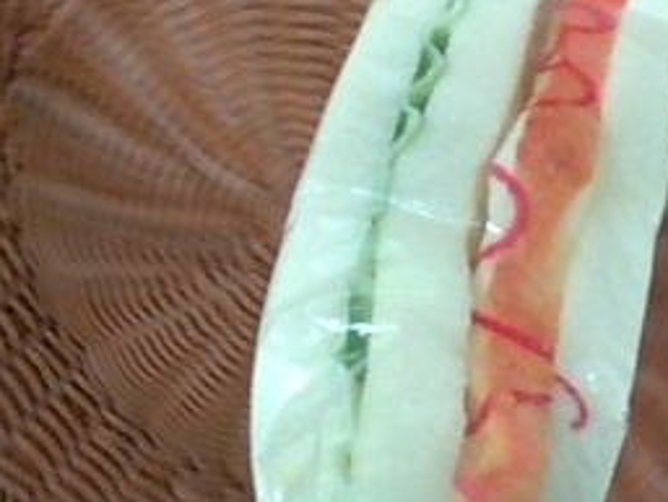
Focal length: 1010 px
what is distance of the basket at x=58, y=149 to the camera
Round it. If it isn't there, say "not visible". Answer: Approximately 14 inches.
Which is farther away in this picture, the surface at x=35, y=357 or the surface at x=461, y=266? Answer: The surface at x=35, y=357.
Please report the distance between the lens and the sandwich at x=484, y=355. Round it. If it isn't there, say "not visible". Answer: Approximately 4 inches.
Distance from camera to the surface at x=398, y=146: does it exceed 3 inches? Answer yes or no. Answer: Yes.
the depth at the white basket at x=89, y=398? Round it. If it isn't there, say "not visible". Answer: not visible
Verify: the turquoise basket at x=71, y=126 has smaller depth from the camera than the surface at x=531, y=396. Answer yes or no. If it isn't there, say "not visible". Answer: not visible
